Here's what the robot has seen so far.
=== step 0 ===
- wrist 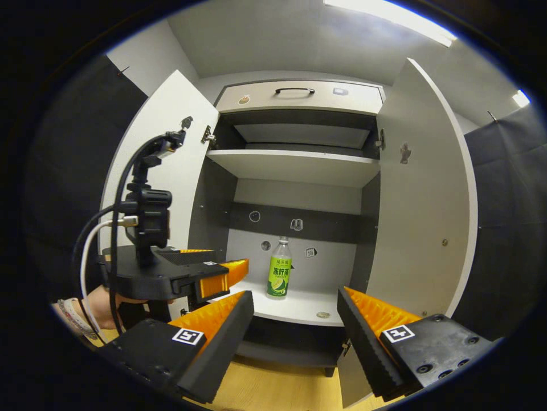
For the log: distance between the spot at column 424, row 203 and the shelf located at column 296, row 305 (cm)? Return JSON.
{"estimate_cm": 43.4}
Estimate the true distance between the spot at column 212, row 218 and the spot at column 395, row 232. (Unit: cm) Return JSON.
{"estimate_cm": 51.2}
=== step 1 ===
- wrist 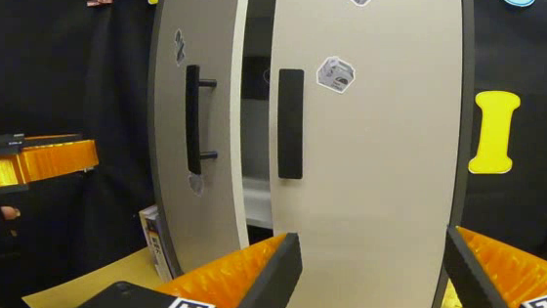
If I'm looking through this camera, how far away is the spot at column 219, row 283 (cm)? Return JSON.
{"estimate_cm": 11.4}
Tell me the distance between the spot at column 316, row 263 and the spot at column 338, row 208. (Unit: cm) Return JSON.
{"estimate_cm": 10.2}
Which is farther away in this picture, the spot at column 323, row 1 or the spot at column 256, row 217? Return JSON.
{"estimate": "spot at column 256, row 217"}
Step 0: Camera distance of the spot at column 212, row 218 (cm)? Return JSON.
{"estimate_cm": 57.0}
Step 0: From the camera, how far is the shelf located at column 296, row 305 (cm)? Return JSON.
{"estimate_cm": 43.5}
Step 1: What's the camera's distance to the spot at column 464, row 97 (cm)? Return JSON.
{"estimate_cm": 30.4}
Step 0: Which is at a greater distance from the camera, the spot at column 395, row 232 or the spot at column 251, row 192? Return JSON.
{"estimate": "spot at column 251, row 192"}
